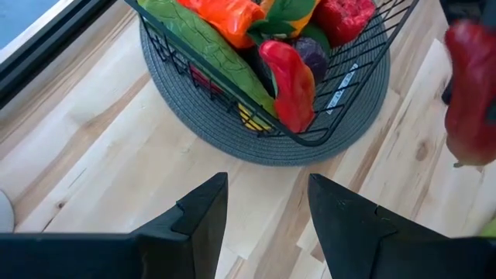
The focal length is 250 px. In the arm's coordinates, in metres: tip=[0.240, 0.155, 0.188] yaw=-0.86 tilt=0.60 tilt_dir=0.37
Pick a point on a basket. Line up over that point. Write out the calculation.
Basket: at (340, 77)
Spot straight below the gripper: (221, 192)
Offset right in the picture ≈ 0.171 m
Offset up in the picture ≈ 0.164 m
Picture right, in the arm's axes = (cos(yaw), sin(yaw)) = (cos(-0.86), sin(-0.86)) = (0.652, -0.758)
Picture up, in the arm's axes = (-sin(yaw), cos(yaw)) = (0.758, 0.652)
Move = offset right * picture right + offset up * picture up = 0.171 * (0.652, -0.758) + 0.164 * (0.758, 0.652) = (0.236, -0.023) m
Goal = tip + move = (0.240, 0.155) + (0.236, -0.023) = (0.476, 0.132) m
Length of the move = sqrt(0.236^2 + (-0.023)^2) = 0.237 m
Already lined up (within 0.02 m)? 0.237 >= 0.02, so no
